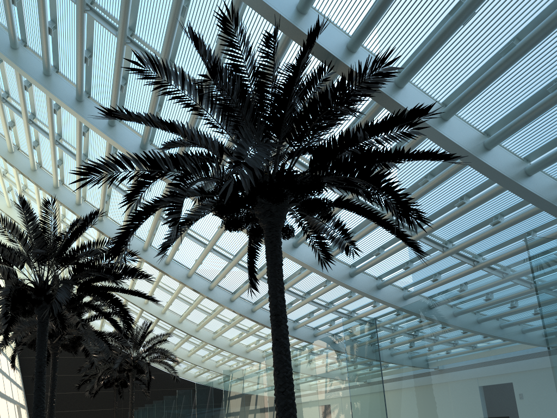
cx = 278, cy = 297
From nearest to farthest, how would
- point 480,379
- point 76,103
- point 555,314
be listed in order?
point 555,314 → point 480,379 → point 76,103

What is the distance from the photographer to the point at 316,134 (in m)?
6.43

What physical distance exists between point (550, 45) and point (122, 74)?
8372 mm

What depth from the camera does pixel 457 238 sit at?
1139 centimetres

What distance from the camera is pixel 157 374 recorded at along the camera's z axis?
35.2m

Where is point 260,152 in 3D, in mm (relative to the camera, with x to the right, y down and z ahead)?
(-198, -1574, 5144)

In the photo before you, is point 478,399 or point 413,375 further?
point 413,375

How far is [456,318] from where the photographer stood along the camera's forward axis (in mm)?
5002

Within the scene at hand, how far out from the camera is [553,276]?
3.67 m

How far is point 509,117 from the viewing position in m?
7.95

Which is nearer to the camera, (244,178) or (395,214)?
(244,178)

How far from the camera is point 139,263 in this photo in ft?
63.1

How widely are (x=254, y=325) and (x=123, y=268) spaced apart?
10.3 meters

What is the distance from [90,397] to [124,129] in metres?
24.5

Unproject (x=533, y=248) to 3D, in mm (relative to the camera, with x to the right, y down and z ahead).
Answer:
(1974, -377, 3665)

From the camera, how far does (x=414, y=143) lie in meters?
8.62

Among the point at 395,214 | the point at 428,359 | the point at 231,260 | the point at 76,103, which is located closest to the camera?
the point at 428,359

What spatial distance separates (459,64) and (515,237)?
21.4 meters

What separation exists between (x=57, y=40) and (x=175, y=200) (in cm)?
886

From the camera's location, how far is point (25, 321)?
14.4 m

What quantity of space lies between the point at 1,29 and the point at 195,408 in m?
11.9

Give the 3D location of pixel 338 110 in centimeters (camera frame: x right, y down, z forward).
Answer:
(67, -211, 537)

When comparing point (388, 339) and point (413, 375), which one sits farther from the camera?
point (388, 339)
